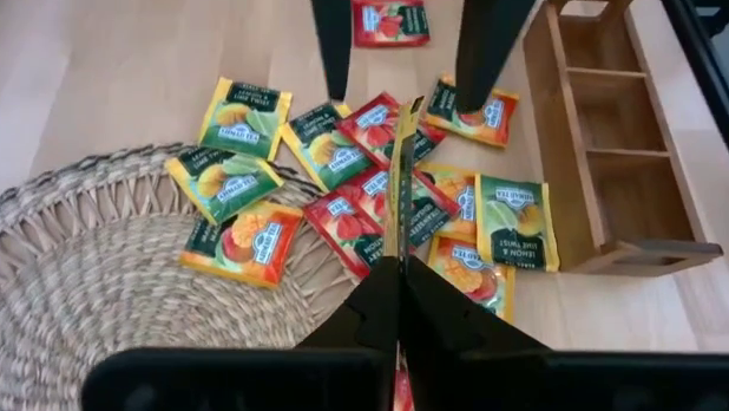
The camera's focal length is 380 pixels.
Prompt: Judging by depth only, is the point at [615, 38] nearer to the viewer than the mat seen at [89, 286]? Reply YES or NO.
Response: NO

